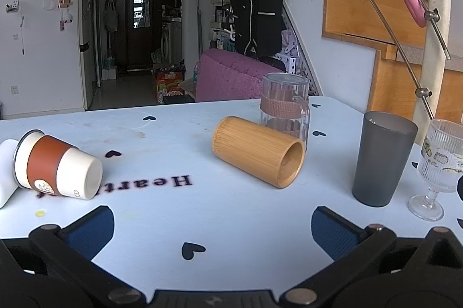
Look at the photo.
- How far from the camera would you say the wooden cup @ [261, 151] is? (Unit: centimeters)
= 38.1
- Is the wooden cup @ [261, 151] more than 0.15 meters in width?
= No.
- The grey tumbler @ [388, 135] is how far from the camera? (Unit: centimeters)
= 30.5
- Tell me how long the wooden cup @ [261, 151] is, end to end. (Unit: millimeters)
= 133
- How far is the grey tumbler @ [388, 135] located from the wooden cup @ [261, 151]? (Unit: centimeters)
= 16.2
